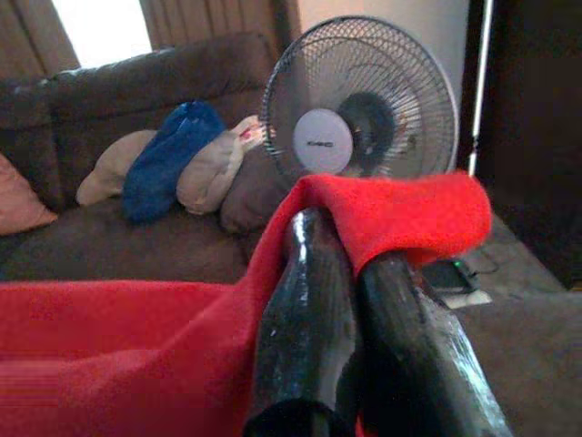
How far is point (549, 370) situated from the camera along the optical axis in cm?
36.1

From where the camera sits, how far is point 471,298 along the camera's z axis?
0.769 meters

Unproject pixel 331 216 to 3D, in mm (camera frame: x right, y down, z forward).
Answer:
(9, 1, 78)

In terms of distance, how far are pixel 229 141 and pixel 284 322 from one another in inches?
40.72

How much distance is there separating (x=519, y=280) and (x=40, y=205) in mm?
1608

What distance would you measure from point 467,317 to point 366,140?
311 mm

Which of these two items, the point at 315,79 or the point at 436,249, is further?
the point at 315,79

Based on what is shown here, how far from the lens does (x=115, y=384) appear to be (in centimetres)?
8.8

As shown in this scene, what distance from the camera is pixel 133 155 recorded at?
3.917ft

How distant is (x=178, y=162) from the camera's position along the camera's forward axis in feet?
3.293

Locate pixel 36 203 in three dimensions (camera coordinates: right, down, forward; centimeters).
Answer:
(-85.8, -3.0, 123.5)

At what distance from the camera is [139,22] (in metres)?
1.442

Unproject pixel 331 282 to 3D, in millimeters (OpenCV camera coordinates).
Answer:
(7, 12, 61)

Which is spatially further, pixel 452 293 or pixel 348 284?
pixel 452 293

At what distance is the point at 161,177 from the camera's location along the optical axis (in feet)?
3.279

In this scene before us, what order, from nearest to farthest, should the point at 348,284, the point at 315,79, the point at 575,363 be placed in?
the point at 348,284
the point at 575,363
the point at 315,79

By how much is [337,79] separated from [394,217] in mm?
578

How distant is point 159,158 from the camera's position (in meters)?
1.002

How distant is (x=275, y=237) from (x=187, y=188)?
96.6cm

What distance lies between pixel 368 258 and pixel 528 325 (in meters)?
0.438

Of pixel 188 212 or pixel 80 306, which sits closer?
pixel 80 306

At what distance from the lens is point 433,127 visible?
527mm

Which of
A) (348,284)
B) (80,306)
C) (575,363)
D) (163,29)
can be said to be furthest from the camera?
(163,29)
